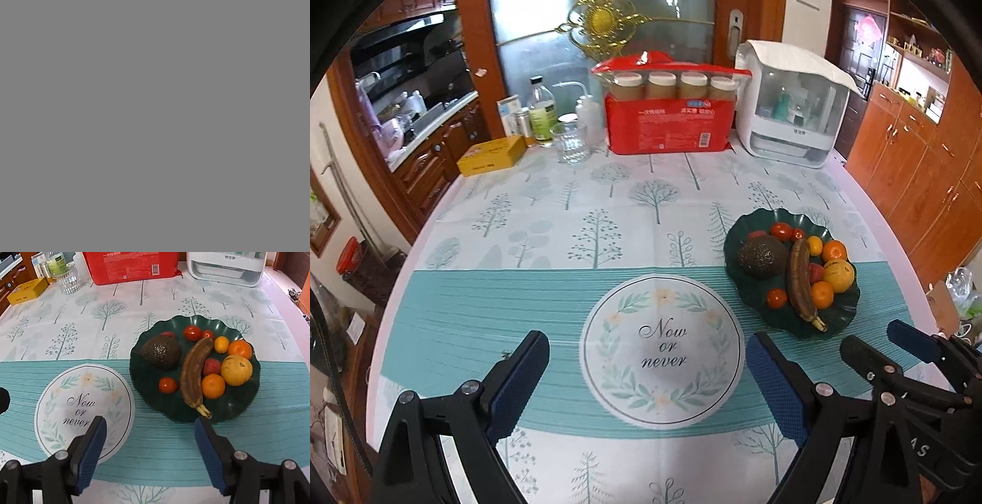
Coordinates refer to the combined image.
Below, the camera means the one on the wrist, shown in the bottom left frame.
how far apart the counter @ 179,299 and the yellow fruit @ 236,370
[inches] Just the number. 11.0
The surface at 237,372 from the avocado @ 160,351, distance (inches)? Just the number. 5.1
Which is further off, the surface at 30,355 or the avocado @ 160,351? surface at 30,355
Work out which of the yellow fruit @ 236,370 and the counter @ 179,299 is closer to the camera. yellow fruit
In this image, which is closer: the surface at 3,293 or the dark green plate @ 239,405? dark green plate @ 239,405
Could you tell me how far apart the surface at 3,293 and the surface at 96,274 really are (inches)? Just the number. 54.1
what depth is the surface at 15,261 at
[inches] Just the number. 42.7
